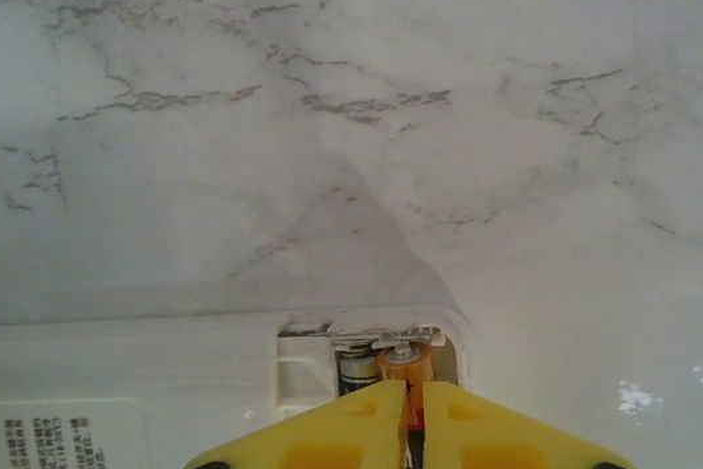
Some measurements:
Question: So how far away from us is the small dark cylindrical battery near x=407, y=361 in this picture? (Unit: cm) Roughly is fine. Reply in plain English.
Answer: The small dark cylindrical battery near x=407, y=361 sits about 10 centimetres away.

